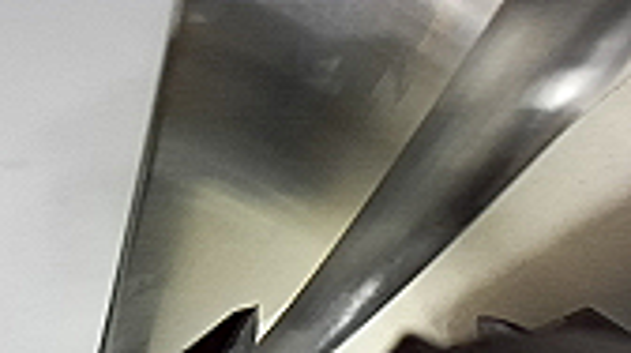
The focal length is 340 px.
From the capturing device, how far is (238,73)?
0.141m

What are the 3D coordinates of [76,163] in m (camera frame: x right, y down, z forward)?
(-0.098, -0.005, 0.139)

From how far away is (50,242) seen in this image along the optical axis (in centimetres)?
16.7

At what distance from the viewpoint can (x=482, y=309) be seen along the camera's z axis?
2.875 feet

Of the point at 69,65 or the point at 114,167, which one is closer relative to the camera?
the point at 69,65

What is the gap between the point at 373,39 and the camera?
0.140 m

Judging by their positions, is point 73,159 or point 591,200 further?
point 591,200

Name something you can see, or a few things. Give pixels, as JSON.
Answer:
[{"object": "dishwasher", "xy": [279, 155]}]

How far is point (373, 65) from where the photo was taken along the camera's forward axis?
15.0 centimetres

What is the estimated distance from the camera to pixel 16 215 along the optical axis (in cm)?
14.8

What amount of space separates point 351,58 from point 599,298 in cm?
90.3

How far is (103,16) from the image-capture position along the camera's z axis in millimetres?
104

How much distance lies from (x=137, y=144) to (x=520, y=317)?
941 mm

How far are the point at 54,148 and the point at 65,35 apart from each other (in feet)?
0.159

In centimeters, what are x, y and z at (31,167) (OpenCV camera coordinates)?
(-11.2, -0.4, 13.4)

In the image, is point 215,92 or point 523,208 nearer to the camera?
point 215,92

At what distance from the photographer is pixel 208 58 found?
0.429 ft

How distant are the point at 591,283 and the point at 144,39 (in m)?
0.879
